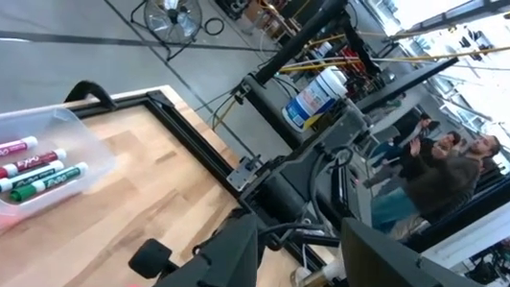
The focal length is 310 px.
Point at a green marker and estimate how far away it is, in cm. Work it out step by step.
Position in the image: (21, 193)
Endpoints: (10, 198), (87, 167)
Size in pixels = √((87 - 10)² + (198 - 167)²) = 83 px
Real size ≈ 12.0 cm
Depth = focal length · real size / size in pixels = 310 · 12.0 / 83 = 44.8 cm
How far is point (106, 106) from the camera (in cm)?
65.2
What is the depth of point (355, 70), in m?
1.213
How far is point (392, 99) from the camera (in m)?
0.952
